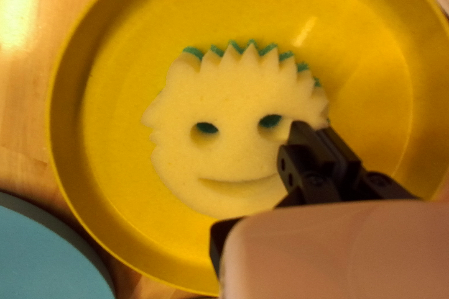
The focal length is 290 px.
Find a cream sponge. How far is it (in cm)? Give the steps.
Pixel: (225, 155)
Edges: (183, 203), (278, 49)
Size in the image = sqrt((278 - 183)^2 + (203 - 49)^2) = 181 px
Actual size ≈ 10.0 cm
Distance from the camera = focal length * actual size / size in the image = 290 * 10.0 / 181 = 16.0 cm
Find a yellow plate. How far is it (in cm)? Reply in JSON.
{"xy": [112, 172], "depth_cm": 21.6}
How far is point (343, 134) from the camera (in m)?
0.197
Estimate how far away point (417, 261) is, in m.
0.063
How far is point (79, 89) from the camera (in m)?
0.183
